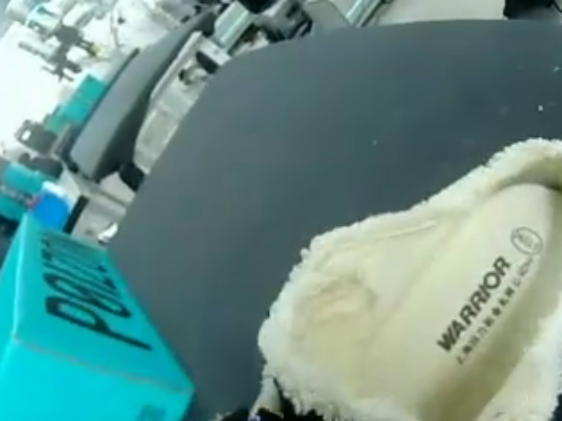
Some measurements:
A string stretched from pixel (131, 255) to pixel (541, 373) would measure 0.51 m.
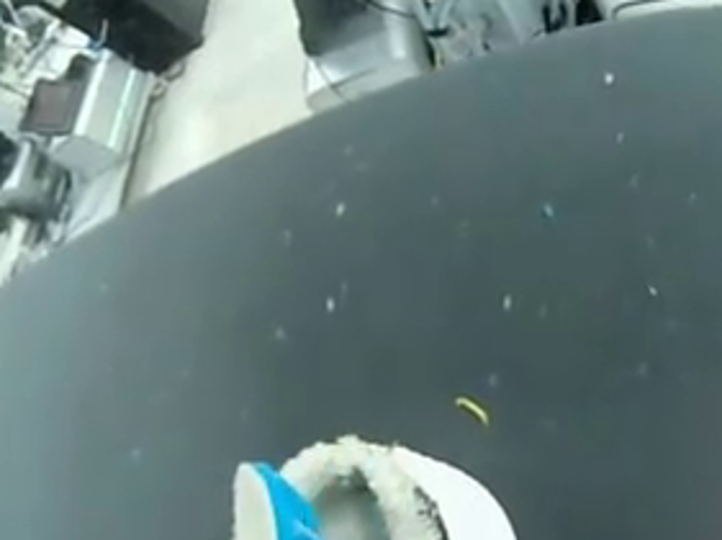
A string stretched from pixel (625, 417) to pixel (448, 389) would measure 0.06 m.
